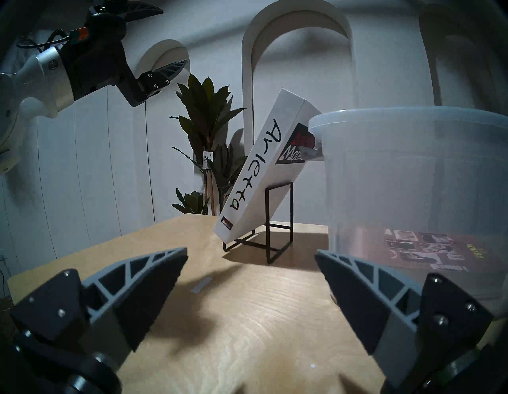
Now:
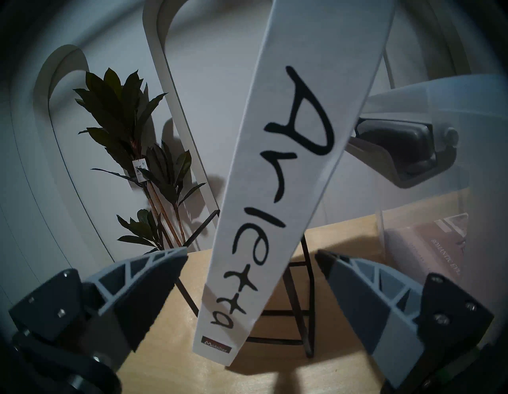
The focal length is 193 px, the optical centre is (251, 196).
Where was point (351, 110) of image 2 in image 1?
[283, 132]
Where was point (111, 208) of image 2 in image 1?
[172, 181]
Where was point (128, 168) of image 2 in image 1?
[198, 155]
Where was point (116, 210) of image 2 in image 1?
[176, 184]
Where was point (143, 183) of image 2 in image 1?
[205, 170]
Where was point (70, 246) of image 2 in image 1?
[125, 201]
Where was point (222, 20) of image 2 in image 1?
[305, 60]
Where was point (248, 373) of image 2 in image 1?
[233, 261]
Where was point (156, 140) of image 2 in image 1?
[225, 141]
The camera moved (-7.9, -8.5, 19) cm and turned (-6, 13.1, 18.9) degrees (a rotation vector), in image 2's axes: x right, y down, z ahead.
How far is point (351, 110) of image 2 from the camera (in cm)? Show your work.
Match in image 1: (283, 132)
Lens distortion: too large to triangulate
Depth: about 5.8 cm
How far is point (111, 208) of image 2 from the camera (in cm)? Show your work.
Match in image 1: (172, 181)
Lens distortion: too large to triangulate
Depth: about 157.5 cm
